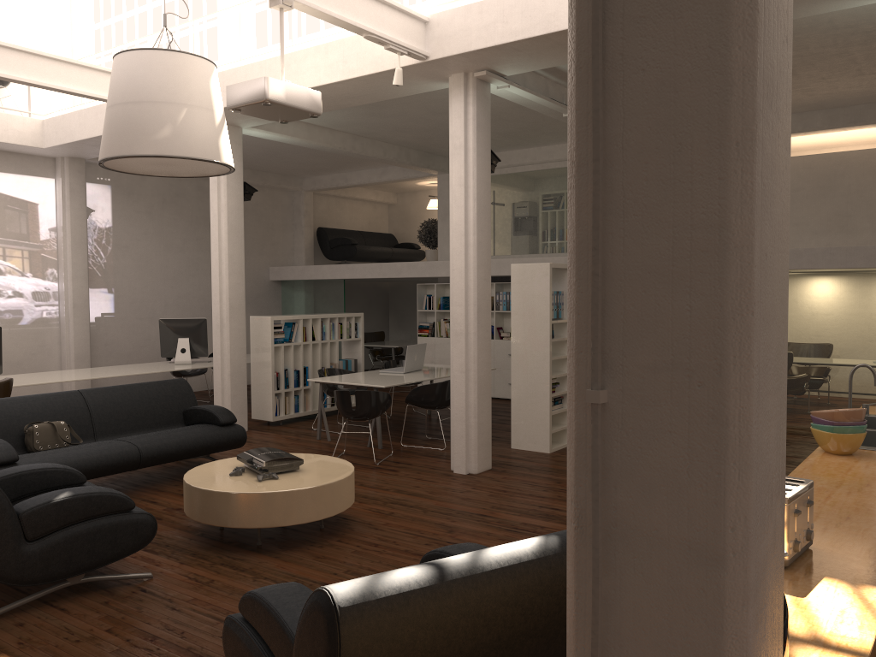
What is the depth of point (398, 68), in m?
8.438
